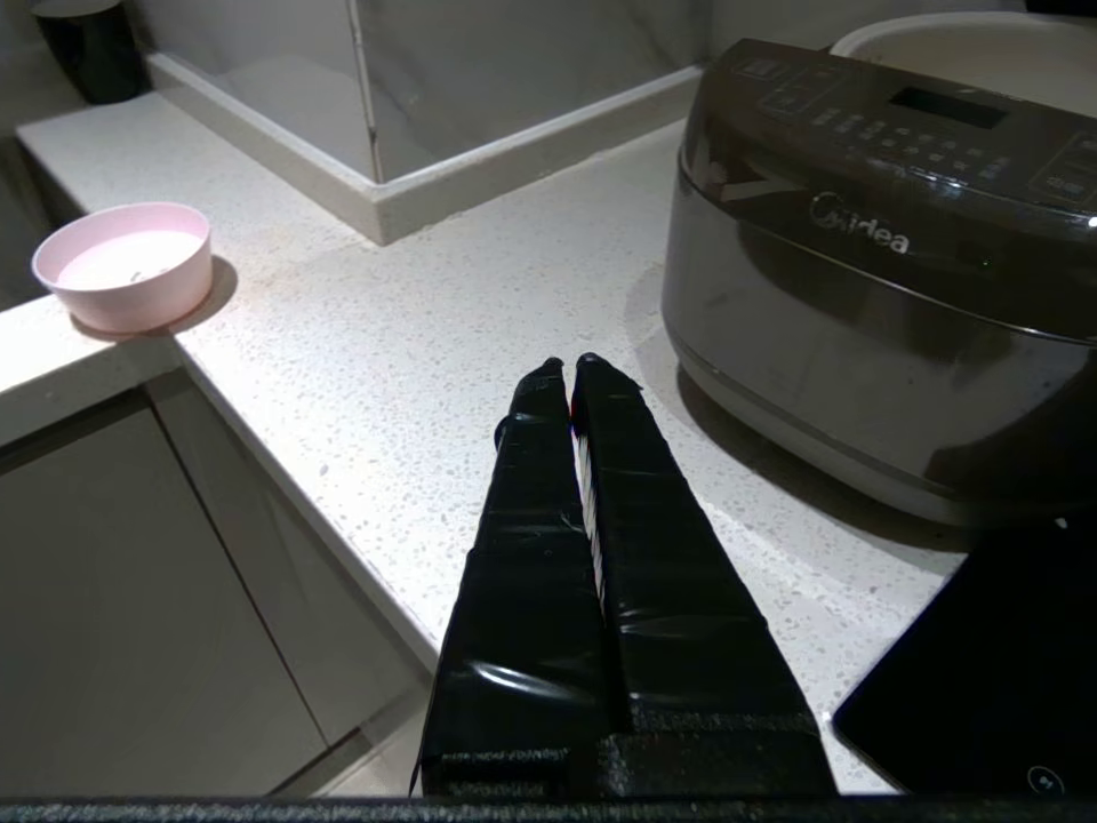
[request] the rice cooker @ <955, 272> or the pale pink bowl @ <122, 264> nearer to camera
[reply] That would be the rice cooker.
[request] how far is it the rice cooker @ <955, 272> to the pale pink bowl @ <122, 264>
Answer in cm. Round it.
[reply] It's about 55 cm.
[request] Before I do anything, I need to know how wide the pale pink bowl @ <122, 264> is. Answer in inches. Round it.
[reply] Somewhere near 5 in.
